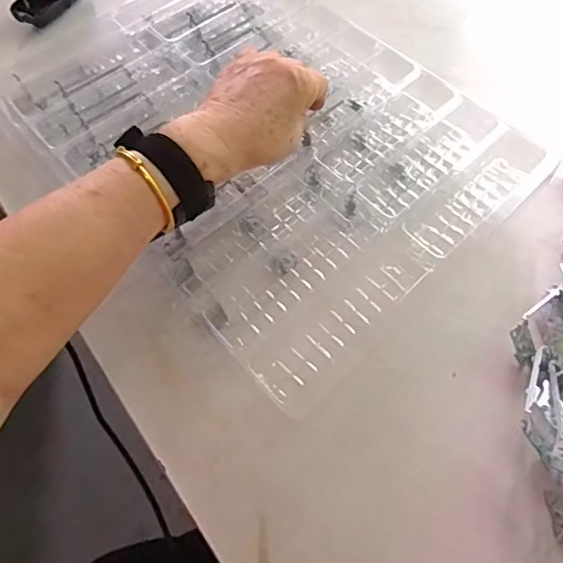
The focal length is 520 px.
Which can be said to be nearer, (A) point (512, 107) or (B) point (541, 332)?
(B) point (541, 332)

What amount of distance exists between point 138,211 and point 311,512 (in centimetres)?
24.3

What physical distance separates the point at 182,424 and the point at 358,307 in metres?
0.165

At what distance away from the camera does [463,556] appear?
380mm

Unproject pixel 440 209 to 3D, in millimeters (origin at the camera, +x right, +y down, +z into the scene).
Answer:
(143, -65, 464)

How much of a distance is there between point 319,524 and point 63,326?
222 mm

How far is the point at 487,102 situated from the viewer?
22.38 inches

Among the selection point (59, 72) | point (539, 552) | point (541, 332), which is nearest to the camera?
point (539, 552)

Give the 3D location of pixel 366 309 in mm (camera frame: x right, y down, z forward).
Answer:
(68, 21, 424)

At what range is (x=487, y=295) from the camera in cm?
46.6

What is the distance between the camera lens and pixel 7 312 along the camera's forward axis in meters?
0.307

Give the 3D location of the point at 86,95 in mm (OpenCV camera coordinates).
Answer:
(-199, -191, 519)

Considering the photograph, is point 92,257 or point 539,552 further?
point 539,552

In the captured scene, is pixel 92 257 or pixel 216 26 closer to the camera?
pixel 92 257

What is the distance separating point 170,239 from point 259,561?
0.254m

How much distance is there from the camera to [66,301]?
0.332 metres

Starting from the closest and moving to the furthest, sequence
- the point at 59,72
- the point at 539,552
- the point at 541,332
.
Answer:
the point at 539,552, the point at 541,332, the point at 59,72

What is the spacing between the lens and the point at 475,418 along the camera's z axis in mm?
427

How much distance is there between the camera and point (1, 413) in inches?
13.12

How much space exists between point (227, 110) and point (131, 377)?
0.229m

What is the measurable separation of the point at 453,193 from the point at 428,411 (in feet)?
0.625

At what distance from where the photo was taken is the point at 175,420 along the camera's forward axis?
1.407 ft

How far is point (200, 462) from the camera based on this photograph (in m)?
0.414
